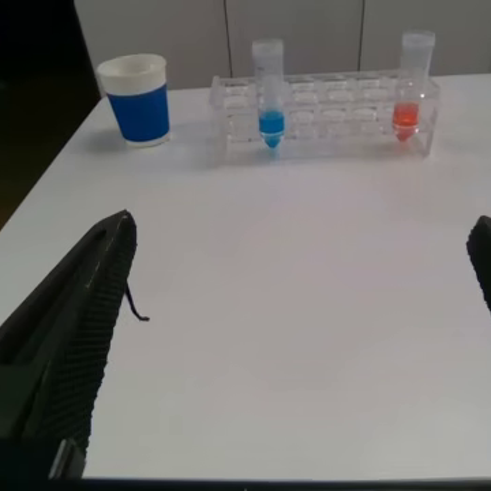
depth from camera for the blue-and-white paper cup
[cm] Digits only.
Answer: 53
Determine whether the blue-and-white paper cup is wider than 12 cm. Return a boolean.
Answer: False
Tell me the actual length of the blue-and-white paper cup. [cm] Digits only.
Answer: 11
